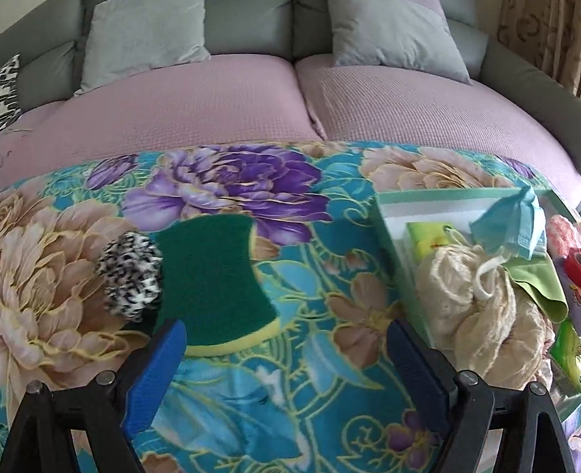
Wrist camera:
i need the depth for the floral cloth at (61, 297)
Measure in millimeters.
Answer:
175 millimeters.
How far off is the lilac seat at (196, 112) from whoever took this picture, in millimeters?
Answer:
383 millimeters.
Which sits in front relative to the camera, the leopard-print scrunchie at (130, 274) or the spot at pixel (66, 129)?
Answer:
The leopard-print scrunchie at (130, 274).
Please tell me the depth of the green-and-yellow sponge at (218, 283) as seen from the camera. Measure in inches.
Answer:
6 inches.
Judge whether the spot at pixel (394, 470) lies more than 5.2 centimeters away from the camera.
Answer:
Yes.
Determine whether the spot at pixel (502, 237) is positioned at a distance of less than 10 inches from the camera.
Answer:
Yes.
